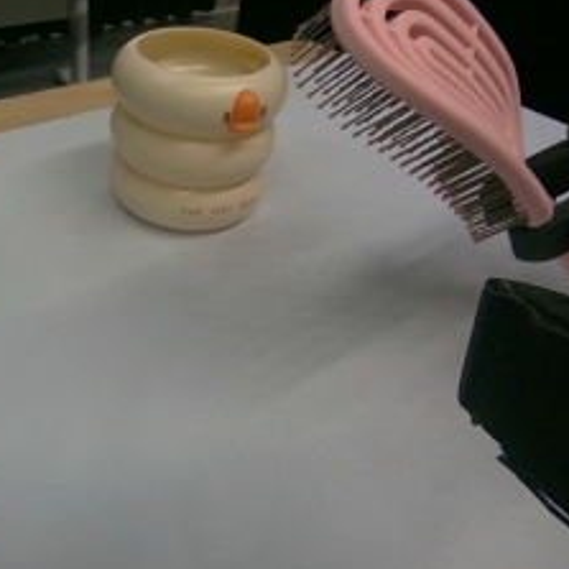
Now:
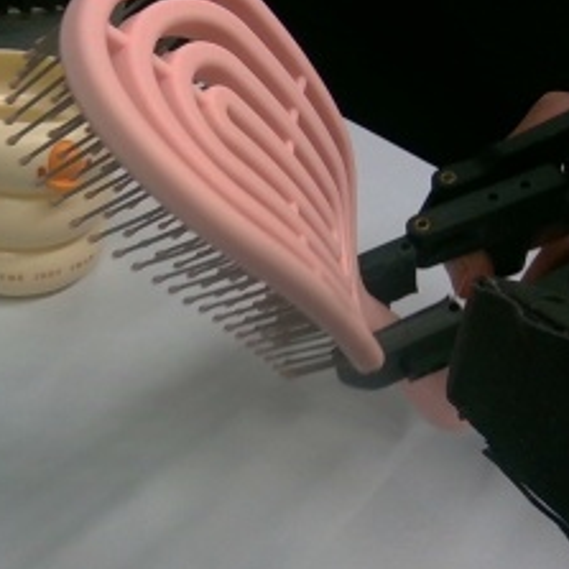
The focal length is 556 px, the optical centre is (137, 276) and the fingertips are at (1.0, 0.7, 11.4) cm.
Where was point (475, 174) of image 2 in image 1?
out of view
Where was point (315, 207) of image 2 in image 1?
[491, 111]
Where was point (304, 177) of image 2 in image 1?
[482, 91]
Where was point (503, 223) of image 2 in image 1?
out of view
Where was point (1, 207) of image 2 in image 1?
[188, 151]
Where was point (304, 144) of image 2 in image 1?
[480, 70]
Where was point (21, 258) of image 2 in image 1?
[200, 196]
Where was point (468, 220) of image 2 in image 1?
out of view
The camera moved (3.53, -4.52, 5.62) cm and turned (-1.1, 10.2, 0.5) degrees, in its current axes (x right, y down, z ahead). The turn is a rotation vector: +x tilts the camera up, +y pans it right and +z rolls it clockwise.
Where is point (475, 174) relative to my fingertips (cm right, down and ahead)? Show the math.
In image 1: out of view, so can't triangulate
Depth by eye ~ 19.1 cm
Right of the camera = (x - centre x) * depth / focal length = (475 - 137) * 19.1 / 556 = 11.6 cm
Down from the camera = (y - centre y) * depth / focal length = (174 - 276) * 19.1 / 556 = -3.5 cm
From the fingertips = (right, down, depth) - fingertips = (11.6, -3.5, 19.1) - (1.0, 0.7, 11.4) = (10.6, -4.2, 7.7) cm
If I closed now, would that point be between the fingertips? no
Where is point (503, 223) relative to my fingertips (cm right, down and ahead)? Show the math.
In image 1: out of view, so can't triangulate
Depth by eye ~ 18.4 cm
Right of the camera = (x - centre x) * depth / focal length = (503 - 137) * 18.4 / 556 = 12.1 cm
Down from the camera = (y - centre y) * depth / focal length = (223 - 276) * 18.4 / 556 = -1.8 cm
From the fingertips = (right, down, depth) - fingertips = (12.1, -1.8, 18.4) - (1.0, 0.7, 11.4) = (11.1, -2.5, 7.0) cm
If I closed now, would that point be between the fingertips? no
